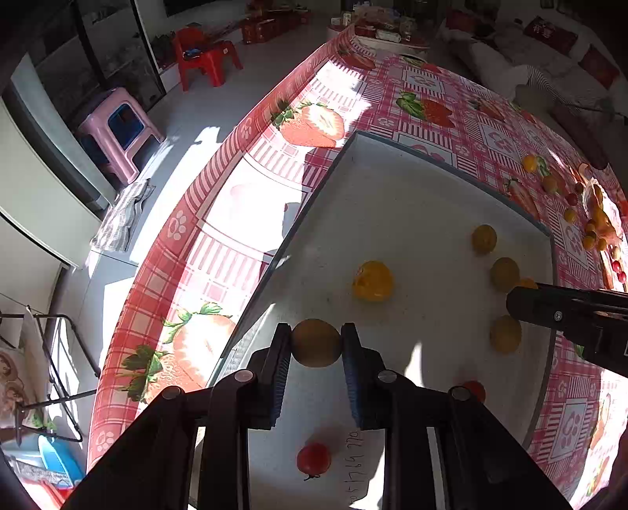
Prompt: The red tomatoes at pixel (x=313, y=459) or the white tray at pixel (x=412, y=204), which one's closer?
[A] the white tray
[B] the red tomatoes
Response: B

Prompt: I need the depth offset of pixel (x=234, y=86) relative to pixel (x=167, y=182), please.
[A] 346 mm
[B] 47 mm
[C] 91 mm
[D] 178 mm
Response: A

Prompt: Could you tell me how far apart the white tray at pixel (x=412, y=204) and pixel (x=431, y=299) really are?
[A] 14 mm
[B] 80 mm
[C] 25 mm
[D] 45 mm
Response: B

